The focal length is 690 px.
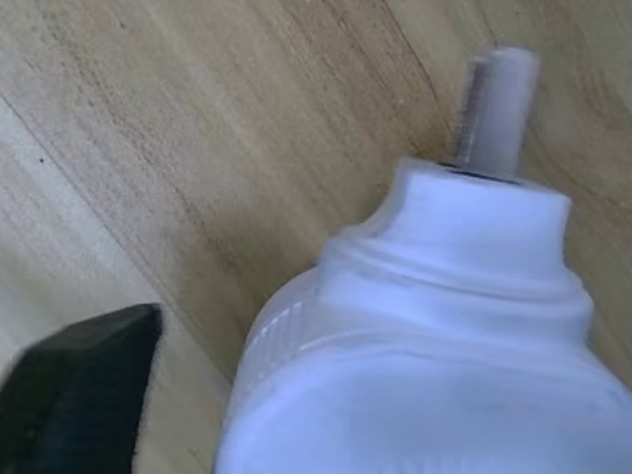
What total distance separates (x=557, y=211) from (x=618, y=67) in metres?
0.040

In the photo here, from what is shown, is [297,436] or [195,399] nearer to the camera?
[297,436]

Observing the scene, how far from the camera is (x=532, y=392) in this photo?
0.233 ft

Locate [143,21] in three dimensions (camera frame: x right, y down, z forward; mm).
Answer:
(-25, -31, 101)

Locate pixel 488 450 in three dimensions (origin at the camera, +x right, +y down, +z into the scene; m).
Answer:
(0.019, 0.023, 0.072)

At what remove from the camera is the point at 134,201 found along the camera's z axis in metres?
0.107

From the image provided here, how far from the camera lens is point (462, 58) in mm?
102

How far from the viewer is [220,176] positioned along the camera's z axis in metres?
0.106

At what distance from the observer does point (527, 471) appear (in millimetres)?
73

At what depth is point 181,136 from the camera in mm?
105

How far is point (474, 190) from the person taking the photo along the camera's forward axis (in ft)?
0.245

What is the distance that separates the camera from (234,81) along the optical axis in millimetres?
103

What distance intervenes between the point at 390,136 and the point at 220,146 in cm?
2.6

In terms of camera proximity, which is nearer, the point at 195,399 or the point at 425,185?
the point at 425,185

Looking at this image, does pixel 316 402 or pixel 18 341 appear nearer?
pixel 316 402

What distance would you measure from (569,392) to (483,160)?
0.036 meters

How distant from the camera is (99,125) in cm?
10.4

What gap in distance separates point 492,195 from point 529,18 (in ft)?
0.132

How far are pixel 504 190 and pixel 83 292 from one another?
0.069 metres

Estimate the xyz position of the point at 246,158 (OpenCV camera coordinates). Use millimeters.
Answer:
(-10, -12, 105)
